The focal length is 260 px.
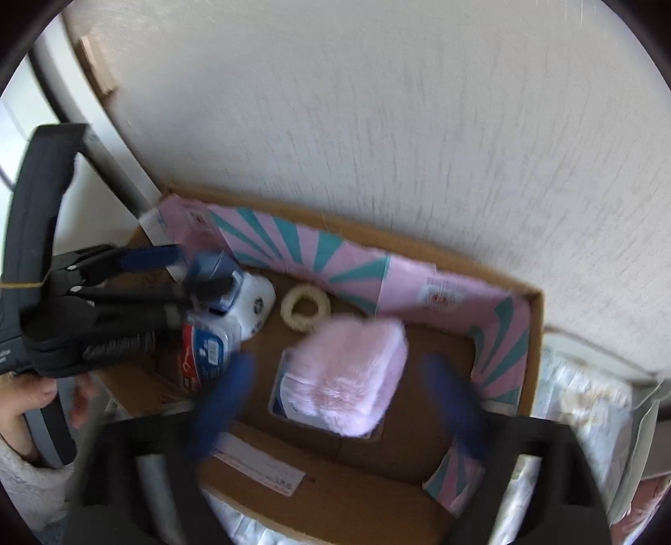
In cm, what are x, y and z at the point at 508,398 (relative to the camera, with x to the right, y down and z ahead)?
(9.7, 6.3, 10.9)

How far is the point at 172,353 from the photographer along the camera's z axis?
229mm

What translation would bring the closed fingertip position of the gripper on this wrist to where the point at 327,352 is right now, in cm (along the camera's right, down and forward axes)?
(-0.6, 0.3, 1.9)

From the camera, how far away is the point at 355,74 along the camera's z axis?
0.277ft

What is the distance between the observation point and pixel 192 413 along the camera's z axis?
0.065 metres

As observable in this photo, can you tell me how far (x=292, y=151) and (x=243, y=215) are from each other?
68mm

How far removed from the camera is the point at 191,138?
158 millimetres

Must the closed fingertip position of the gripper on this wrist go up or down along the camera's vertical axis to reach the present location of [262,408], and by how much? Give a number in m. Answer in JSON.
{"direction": "down", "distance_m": 0.072}

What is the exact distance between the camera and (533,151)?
7.6 centimetres

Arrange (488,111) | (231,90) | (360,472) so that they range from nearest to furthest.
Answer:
1. (488,111)
2. (231,90)
3. (360,472)

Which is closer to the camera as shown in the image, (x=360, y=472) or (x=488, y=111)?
(x=488, y=111)

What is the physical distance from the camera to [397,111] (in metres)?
0.094

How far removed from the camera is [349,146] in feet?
0.408

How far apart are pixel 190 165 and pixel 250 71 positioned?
12.8 centimetres

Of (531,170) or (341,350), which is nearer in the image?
(531,170)

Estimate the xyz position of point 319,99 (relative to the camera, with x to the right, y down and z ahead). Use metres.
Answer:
(-0.008, -0.092, 0.103)

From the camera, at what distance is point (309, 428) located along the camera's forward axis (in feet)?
0.629

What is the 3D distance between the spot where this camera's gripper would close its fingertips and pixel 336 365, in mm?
15

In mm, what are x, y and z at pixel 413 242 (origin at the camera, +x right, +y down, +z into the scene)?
(45, -25, 143)

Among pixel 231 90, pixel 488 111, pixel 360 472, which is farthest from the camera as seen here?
pixel 360 472

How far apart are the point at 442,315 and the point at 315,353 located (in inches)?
3.98

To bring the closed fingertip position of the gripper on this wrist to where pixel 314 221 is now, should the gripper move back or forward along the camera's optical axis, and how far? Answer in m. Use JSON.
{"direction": "forward", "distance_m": 0.032}

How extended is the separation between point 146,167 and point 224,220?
144 mm

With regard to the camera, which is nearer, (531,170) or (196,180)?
(531,170)

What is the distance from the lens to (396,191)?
139 millimetres

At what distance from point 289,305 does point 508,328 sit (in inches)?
6.98

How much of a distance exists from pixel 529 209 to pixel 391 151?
0.080 m
